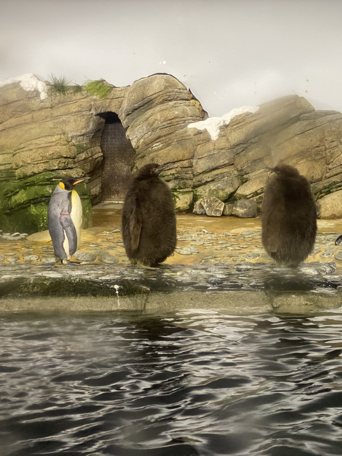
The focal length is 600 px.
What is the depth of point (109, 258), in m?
6.312
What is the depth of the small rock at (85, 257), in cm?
644.1
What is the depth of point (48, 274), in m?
5.234
